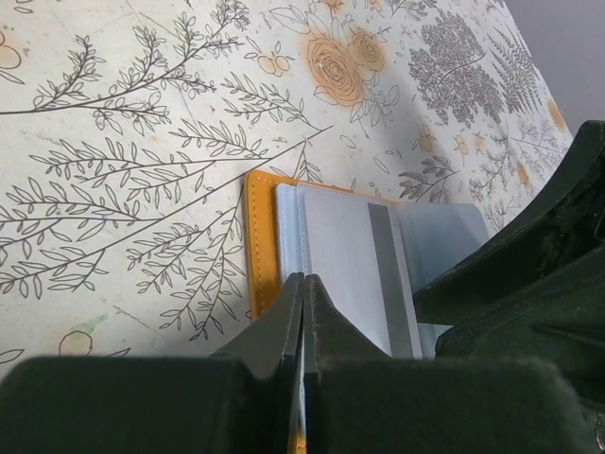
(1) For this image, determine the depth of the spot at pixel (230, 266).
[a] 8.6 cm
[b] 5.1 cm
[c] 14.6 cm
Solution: [c]
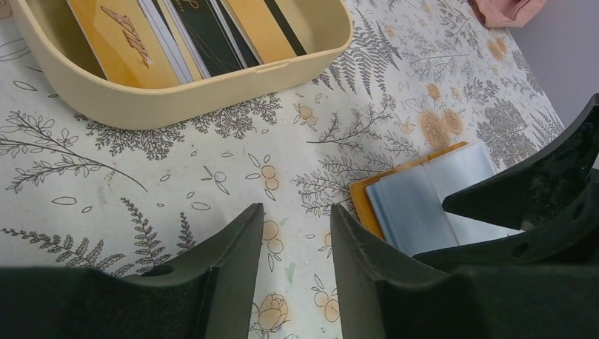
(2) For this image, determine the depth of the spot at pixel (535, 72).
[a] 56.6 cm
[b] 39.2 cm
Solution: [a]
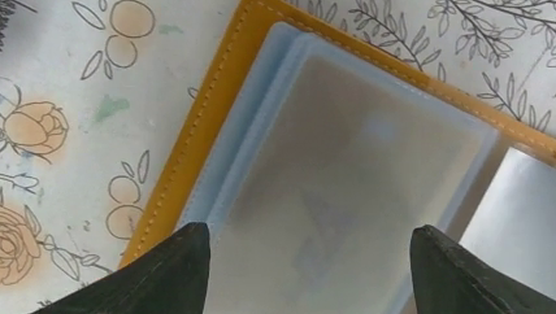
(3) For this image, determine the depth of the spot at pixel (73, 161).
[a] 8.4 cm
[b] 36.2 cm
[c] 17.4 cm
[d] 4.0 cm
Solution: [c]
